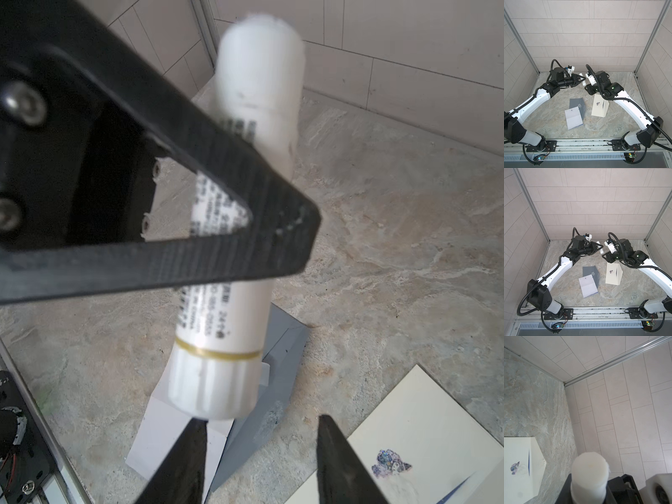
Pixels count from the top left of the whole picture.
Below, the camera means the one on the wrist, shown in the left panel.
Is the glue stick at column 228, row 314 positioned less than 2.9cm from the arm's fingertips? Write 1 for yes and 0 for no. 0
